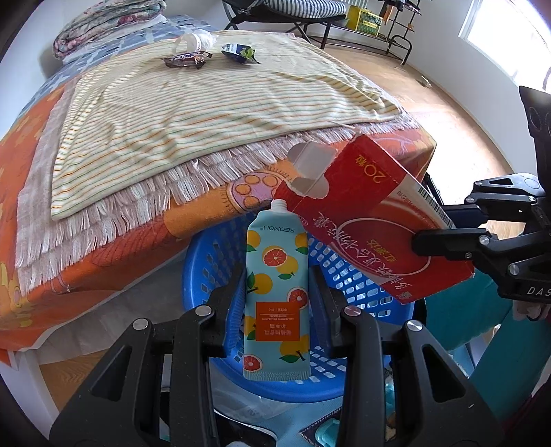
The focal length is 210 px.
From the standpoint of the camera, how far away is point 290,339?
99 millimetres

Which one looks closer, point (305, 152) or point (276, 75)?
point (305, 152)

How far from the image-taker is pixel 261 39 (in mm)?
385

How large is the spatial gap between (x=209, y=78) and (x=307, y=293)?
11.60 inches

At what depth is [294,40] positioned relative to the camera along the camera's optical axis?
1.441 feet

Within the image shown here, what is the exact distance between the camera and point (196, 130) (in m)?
0.187

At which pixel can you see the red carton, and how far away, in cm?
(365, 224), 12.6 cm

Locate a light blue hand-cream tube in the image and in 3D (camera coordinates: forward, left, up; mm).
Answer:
(276, 296), at (108, 0, -42)

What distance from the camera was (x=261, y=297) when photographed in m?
0.108

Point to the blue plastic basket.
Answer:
(207, 261)

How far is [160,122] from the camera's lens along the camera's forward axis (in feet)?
0.608

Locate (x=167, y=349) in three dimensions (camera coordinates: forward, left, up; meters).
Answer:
(0.062, 0.042, -0.051)

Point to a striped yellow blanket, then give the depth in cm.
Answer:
[193, 103], 20.6 cm

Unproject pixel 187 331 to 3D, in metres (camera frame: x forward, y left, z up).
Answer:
(0.063, 0.031, -0.041)

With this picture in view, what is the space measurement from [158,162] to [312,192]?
5.34 inches

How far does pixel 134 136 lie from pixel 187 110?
0.212 feet

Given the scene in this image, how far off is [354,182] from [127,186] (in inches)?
7.06

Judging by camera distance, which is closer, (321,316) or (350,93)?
(321,316)

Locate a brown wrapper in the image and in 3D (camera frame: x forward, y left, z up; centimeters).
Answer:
(186, 61), at (24.7, 14.3, 24.8)

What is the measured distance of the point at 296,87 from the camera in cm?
25.8

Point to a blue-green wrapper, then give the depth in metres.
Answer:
(239,53), 0.279 metres

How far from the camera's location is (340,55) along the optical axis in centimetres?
134.8

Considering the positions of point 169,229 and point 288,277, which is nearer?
point 288,277
